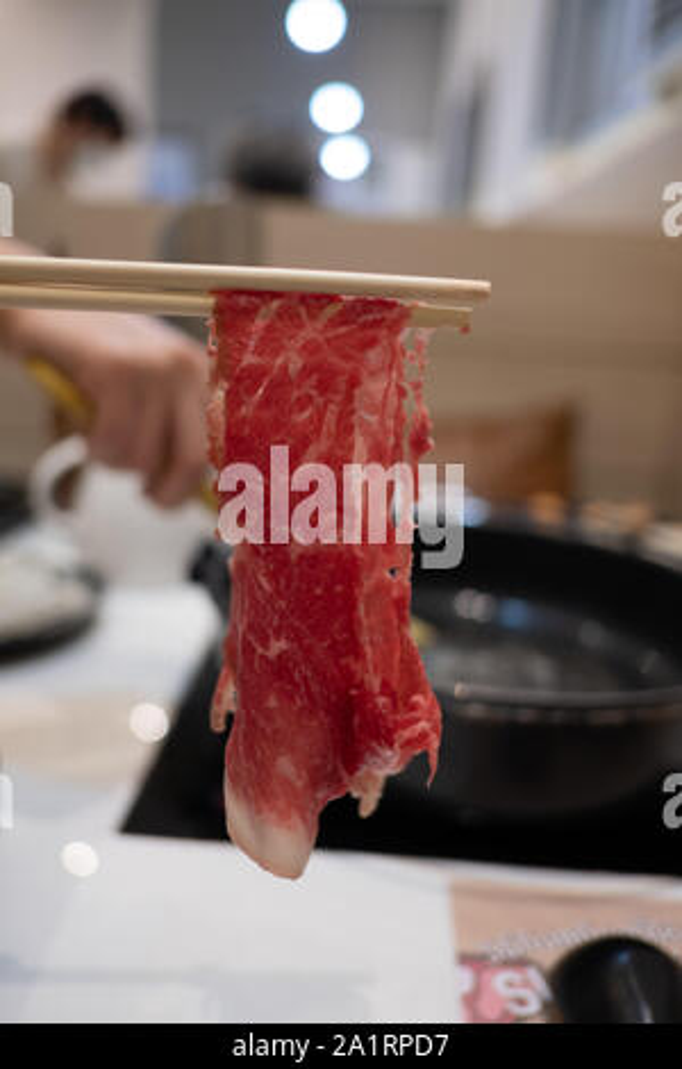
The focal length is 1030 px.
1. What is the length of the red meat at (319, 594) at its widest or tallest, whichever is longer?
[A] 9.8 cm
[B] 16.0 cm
B
